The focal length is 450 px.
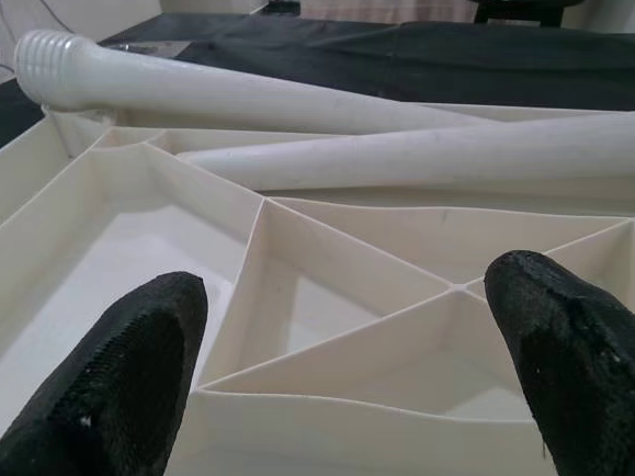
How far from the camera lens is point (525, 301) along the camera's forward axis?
8.5 centimetres

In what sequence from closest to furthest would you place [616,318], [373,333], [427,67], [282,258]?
1. [616,318]
2. [373,333]
3. [282,258]
4. [427,67]

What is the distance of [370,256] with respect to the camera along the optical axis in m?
0.193

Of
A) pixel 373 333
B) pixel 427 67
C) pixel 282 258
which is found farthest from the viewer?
pixel 427 67

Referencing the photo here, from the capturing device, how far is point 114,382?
0.065 m

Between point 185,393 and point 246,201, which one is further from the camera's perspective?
point 246,201

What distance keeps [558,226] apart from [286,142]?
0.485 feet

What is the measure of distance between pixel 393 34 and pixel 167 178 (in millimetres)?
480

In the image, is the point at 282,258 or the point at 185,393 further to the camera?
the point at 282,258

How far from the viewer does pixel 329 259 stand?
0.210m

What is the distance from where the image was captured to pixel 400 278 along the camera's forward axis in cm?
18.5

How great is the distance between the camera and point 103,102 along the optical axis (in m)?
0.291

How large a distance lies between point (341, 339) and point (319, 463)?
0.131 feet

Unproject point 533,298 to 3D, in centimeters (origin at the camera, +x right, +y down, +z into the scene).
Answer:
(3.9, 1.1, 8.2)

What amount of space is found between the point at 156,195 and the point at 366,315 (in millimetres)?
162

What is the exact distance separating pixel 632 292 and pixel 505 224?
5.7 centimetres

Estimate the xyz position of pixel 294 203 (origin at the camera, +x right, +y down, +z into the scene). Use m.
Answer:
(-0.011, -0.017, 0.218)

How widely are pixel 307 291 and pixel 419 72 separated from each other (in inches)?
14.75

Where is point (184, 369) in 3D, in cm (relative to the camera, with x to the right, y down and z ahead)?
(-2.5, 2.5, 8.6)

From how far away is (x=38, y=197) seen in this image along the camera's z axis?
23.1 centimetres

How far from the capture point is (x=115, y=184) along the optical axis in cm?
27.9

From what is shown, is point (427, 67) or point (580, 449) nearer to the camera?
point (580, 449)

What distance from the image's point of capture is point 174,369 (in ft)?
0.268
